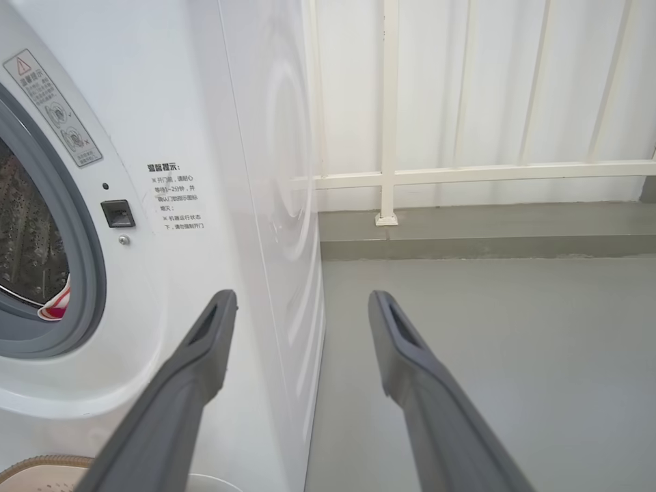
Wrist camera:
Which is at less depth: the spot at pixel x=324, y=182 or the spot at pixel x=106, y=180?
The spot at pixel x=106, y=180

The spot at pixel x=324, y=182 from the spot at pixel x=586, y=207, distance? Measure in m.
About 0.92 metres

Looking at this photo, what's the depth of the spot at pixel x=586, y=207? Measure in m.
About 1.26 metres

